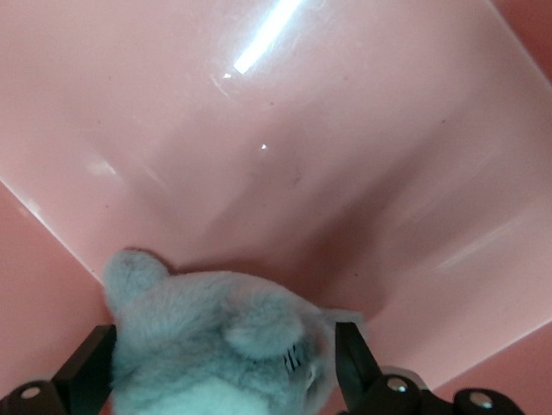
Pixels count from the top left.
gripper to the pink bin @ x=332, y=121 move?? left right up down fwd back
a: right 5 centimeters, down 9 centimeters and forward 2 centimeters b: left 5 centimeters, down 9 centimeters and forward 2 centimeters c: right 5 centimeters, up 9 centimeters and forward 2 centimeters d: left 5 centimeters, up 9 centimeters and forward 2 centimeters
c
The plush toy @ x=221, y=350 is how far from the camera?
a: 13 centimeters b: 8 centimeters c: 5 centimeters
a
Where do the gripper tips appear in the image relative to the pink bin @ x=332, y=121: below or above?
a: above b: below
b
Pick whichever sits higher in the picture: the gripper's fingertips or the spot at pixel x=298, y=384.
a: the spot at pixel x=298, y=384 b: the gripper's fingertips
b
